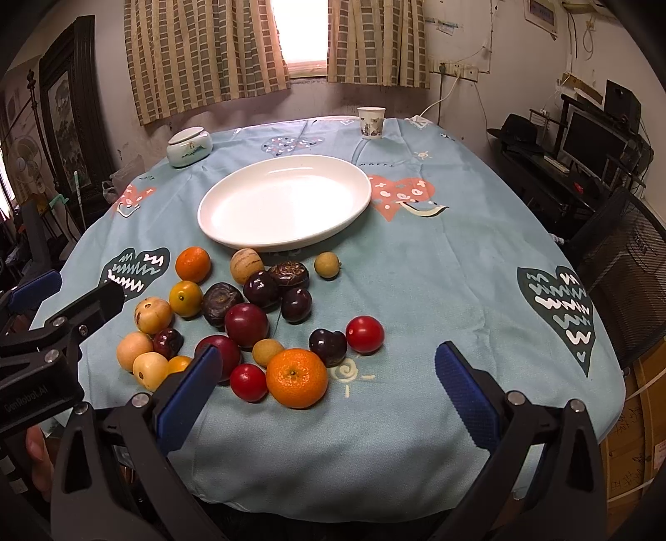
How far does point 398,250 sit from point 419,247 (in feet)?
0.09

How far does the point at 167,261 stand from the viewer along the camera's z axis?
311 millimetres

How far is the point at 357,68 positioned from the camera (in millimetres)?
860

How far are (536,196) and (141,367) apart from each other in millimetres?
1282

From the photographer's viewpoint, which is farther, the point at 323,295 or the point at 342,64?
the point at 342,64

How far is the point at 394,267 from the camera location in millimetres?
281

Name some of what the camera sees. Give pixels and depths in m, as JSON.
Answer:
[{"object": "plate", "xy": [285, 202], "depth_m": 0.380}, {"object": "fruits", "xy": [246, 323], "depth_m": 0.205}, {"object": "bench", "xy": [437, 271], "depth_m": 0.272}]

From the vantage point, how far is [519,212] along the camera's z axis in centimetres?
34.1

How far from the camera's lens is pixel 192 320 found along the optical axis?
0.24 m

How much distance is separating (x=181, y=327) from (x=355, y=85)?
4.175 ft

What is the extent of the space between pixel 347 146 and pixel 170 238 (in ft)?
1.43

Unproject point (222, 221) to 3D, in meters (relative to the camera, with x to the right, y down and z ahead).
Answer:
(-0.160, -0.075, 0.352)

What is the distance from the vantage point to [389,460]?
0.14 m

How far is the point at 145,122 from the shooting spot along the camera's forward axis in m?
0.98

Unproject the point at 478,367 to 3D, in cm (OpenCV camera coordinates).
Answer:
(12.9, 8.3, 18.5)

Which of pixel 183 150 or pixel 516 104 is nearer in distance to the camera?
pixel 183 150

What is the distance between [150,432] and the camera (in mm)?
48
